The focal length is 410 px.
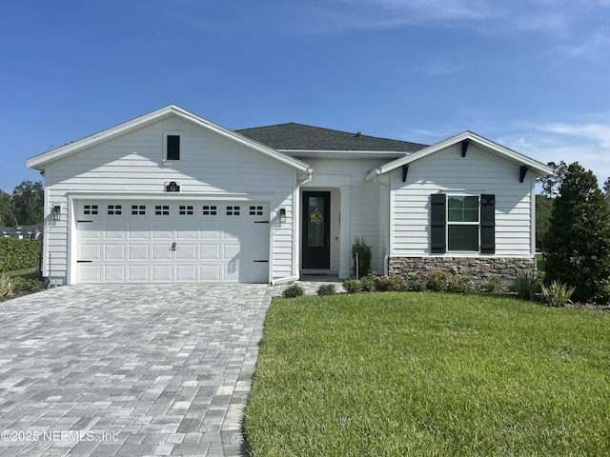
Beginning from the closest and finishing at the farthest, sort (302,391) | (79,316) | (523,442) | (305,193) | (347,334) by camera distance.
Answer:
(523,442) → (302,391) → (347,334) → (79,316) → (305,193)

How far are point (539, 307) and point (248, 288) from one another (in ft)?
20.8

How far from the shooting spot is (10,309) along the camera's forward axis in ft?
25.2

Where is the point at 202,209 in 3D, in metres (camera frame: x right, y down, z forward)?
(-2.70, -0.49, 10.77)

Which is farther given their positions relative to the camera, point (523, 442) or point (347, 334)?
point (347, 334)

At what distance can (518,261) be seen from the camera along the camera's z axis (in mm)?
11188

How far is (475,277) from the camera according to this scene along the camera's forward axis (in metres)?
11.0

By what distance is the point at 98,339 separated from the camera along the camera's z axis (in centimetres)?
570

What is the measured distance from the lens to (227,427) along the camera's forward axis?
10.3 feet

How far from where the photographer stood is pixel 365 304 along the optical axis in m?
7.70

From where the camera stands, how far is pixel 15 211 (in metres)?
61.2

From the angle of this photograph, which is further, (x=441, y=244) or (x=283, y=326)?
(x=441, y=244)

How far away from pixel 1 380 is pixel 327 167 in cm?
943

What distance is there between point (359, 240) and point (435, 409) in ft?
29.1

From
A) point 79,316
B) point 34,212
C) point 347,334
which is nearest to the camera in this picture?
point 347,334

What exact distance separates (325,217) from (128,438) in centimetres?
1023

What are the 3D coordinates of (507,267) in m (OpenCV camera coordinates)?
(5.52, 1.05, 11.15)

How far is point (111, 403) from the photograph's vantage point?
3605 mm

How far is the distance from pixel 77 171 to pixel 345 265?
761cm

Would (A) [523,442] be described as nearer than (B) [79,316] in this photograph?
Yes

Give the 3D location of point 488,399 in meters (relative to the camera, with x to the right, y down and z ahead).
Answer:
(1.56, 1.45, 3.47)

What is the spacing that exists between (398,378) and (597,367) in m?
2.22

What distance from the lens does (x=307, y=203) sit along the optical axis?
12883 millimetres
